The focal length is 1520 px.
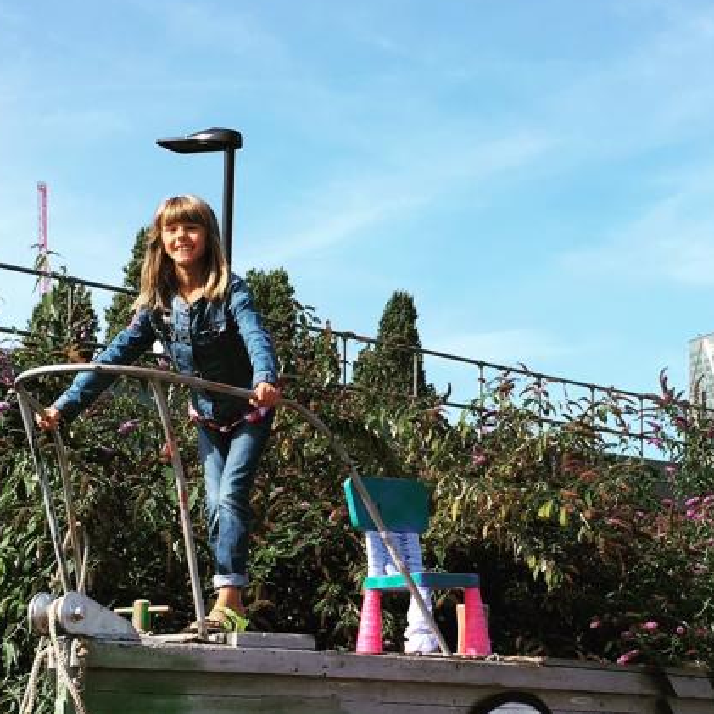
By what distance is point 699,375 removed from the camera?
1429cm

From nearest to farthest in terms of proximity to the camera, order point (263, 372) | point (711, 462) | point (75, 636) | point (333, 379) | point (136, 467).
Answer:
point (75, 636) → point (263, 372) → point (136, 467) → point (333, 379) → point (711, 462)

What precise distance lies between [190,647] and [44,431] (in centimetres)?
107

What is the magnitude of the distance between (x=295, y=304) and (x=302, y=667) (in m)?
5.58

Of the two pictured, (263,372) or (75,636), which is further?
(263,372)

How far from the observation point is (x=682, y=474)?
11.8m

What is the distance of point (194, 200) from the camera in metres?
4.91

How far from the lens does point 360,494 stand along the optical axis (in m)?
4.68

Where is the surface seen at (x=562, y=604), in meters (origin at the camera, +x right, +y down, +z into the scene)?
(1.18, 1.43, 8.67)

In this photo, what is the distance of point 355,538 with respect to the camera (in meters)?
7.72

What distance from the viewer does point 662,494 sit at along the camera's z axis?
11805 millimetres

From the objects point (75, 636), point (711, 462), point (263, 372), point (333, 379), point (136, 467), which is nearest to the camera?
point (75, 636)

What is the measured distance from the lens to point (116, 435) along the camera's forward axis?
7628 mm

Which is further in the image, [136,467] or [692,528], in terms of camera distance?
[692,528]

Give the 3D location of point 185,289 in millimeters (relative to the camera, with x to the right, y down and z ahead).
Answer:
(-544, -214, 4964)

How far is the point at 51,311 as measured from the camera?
794 centimetres

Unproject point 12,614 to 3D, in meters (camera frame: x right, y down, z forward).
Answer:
(-1.48, 1.11, 6.66)

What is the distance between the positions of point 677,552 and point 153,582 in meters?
3.75

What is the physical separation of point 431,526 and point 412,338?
26.0 m

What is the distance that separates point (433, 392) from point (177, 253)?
18.1 feet

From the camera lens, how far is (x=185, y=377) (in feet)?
13.7

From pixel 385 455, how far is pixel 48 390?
1.78m
